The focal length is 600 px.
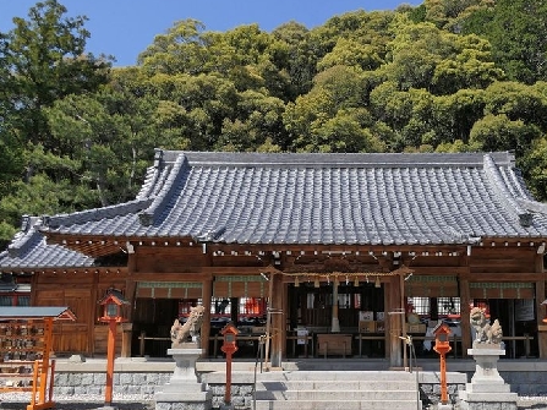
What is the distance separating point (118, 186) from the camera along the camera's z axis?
27.3 m

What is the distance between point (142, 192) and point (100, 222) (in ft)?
9.39

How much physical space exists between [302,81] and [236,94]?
10396 millimetres

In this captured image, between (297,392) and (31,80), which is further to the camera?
(31,80)

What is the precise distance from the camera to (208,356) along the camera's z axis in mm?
15509

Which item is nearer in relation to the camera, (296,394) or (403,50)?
(296,394)

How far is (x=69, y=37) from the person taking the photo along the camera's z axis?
3887 cm

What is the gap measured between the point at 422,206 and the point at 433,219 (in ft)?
4.08

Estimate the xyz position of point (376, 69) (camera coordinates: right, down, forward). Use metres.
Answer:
(7.91, -10.45, 45.79)

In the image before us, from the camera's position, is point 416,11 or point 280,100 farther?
point 416,11

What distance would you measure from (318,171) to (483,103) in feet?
76.2

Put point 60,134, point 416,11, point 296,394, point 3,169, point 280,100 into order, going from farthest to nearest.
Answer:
point 416,11 > point 280,100 > point 3,169 > point 60,134 > point 296,394

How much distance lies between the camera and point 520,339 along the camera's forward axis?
14.8m

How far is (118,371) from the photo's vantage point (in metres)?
13.4

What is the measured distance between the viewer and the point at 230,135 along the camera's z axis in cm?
3800

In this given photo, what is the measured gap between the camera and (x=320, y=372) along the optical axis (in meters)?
12.3

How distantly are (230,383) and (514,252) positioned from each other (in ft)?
23.0

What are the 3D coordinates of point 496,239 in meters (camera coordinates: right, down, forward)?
(4.75, 0.73, 12.54)

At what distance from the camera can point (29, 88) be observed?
3643 cm

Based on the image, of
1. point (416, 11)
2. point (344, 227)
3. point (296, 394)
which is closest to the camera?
point (296, 394)

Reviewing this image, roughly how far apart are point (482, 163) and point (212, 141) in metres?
23.4

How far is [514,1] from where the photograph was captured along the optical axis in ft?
147

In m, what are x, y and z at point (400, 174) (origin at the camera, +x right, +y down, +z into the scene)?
(3.76, -0.90, 17.58)
